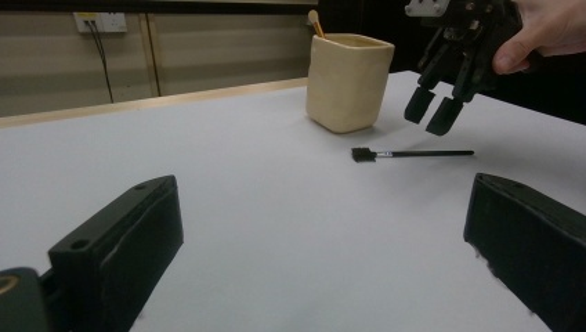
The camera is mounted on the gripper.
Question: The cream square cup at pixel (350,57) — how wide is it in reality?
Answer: around 9.9 cm

